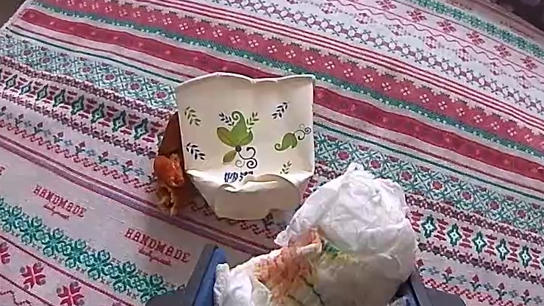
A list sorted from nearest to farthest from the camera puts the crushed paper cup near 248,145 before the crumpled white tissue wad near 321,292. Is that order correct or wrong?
wrong
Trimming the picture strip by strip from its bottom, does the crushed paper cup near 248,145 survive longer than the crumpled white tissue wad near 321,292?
yes
